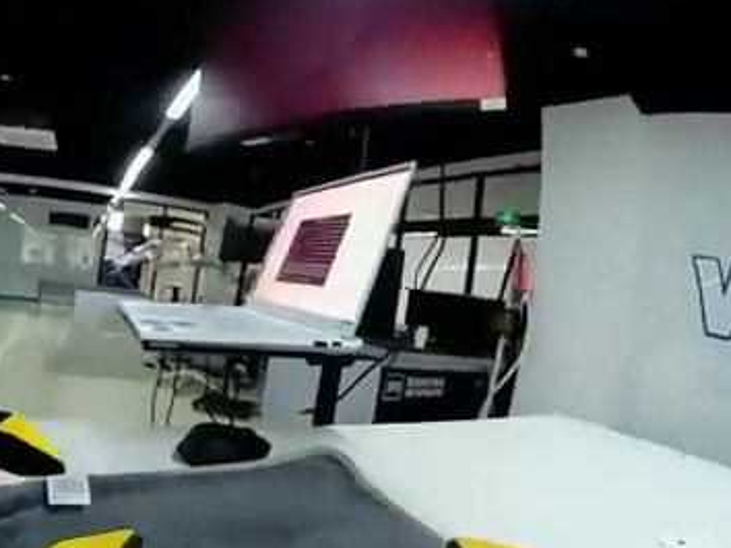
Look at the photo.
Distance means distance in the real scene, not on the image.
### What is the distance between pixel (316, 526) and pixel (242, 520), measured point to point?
about 0.045 m

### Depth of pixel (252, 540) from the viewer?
about 0.199 m

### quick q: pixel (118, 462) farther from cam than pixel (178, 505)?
yep

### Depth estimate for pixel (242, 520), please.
about 0.218 m

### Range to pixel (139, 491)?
about 0.228 m

